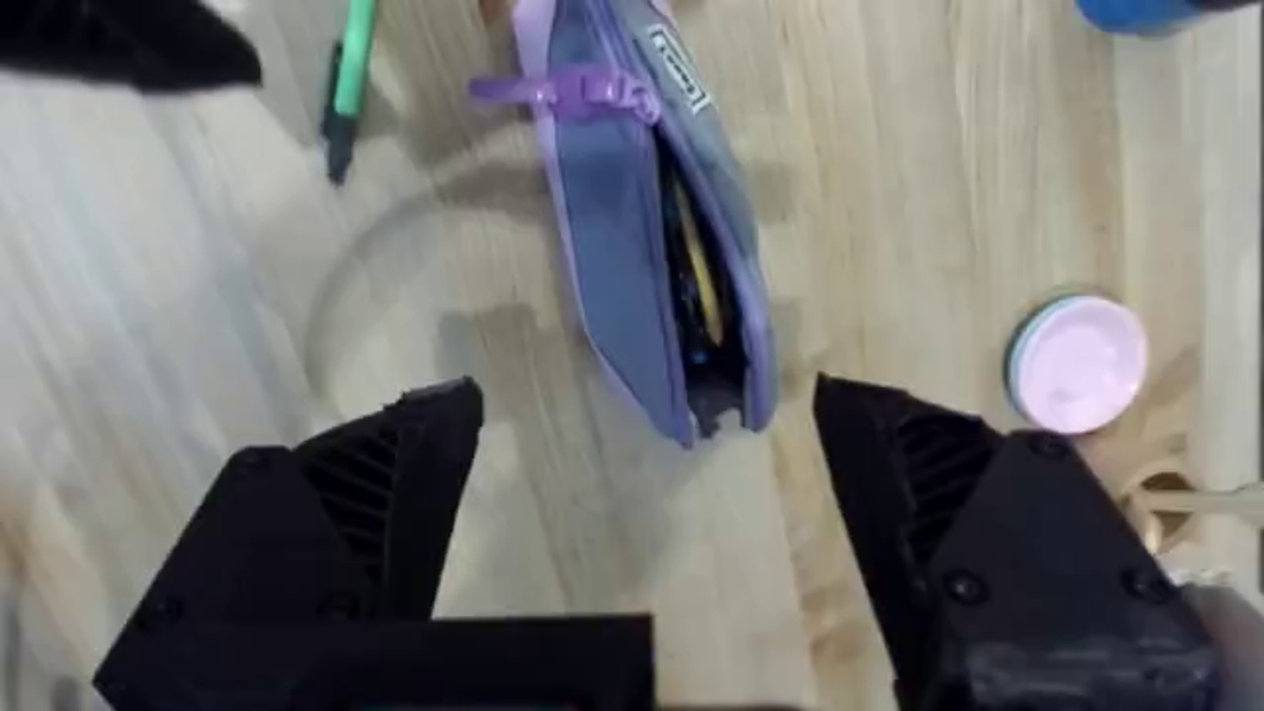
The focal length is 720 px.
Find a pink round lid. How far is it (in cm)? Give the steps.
Position in the image: (1077, 366)
Edge pixels: (1004, 364), (1146, 364)
Span in the image = 1146 - 1004 = 142 px
Real span ≈ 8.5 cm
Distance from the camera = focal length × real span / span in the image = 720 × 8.5 / 142 = 43.1 cm
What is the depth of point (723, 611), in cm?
43.9
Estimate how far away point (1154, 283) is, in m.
0.424
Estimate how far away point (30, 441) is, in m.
0.359
